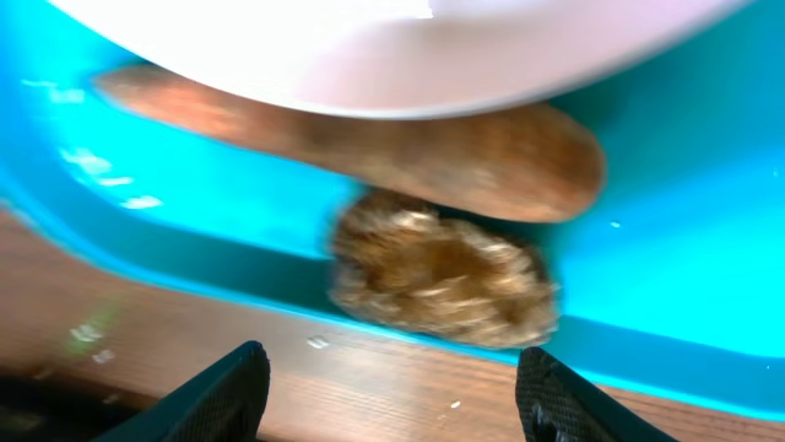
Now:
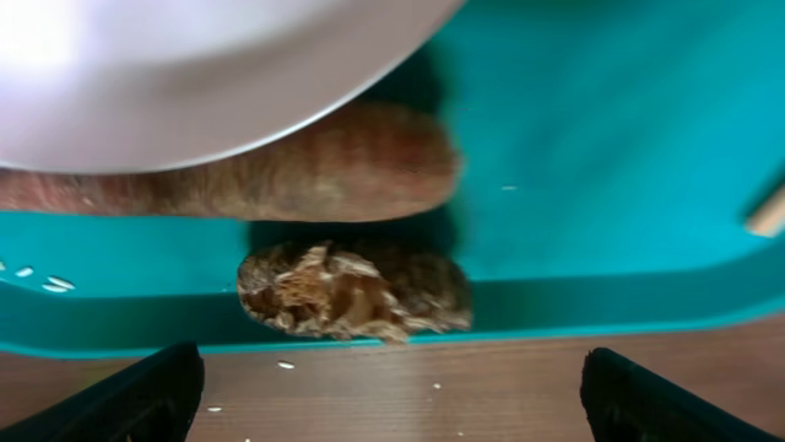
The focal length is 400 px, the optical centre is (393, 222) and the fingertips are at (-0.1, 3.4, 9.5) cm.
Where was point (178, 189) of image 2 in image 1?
[330, 137]
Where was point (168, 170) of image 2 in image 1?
[345, 116]
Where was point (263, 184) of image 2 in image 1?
[423, 154]
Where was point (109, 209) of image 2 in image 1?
[248, 139]
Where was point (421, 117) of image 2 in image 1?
[585, 131]
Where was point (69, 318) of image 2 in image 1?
[141, 236]
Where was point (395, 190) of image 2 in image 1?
[546, 194]
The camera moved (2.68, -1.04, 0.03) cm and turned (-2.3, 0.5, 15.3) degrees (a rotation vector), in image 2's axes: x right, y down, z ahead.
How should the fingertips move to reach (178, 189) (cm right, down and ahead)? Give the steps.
Same point in image 1: (330, 137)
Lens distortion: small
With the camera's turn undone = (330, 137) rotated by (2.3, -0.5, -15.3) degrees = (303, 140)
Parallax in x = 303 - 178 = 125 px
Pixels from centre = 303 - 393 = -90 px
Depth = (focal length × move right - pixels from centre × move ahead) / parallax = (400 × 2.68 - (-90) × 0.03) / 125 = (1072 - (-2.7)) / 125 = 1074.7 / 125 = 8.6 cm
Right of the camera = (x - centre x) × depth / focal length = (178 - 393) × 8.6 / 400 = -4.6 cm
Down from the camera = (y - centre y) × depth / focal length = (189 - 222) × 8.6 / 400 = -0.7 cm
Offset = (right, down, depth) - fingertips = (-4.6, -0.7, 8.6) - (-0.1, 3.4, 9.5) = (-4.5, -4.1, -0.9) cm
Would closing now pinch that exact spot? no
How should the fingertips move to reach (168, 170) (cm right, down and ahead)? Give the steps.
Same point in image 1: (345, 116)
Lens distortion: small
With the camera's turn undone = (345, 116) rotated by (2.3, -0.5, -15.3) degrees = (312, 116)
Parallax in x = 312 - 168 = 144 px
Pixels from centre = 312 - 393 = -81 px
Depth = (focal length × move right - pixels from centre × move ahead) / parallax = (400 × 2.68 - (-81) × 0.03) / 144 = (1072 - (-2.43)) / 144 = 1074.43 / 144 = 7.5 cm
Right of the camera = (x - centre x) × depth / focal length = (168 - 393) × 7.5 / 400 = -4.2 cm
Down from the camera = (y - centre y) × depth / focal length = (170 - 222) × 7.5 / 400 = -1.0 cm
Offset = (right, down, depth) - fingertips = (-4.2, -1.0, 7.5) - (-0.1, 3.4, 9.5) = (-4.1, -4.4, -2.0) cm
Would closing now pinch that exact spot? no
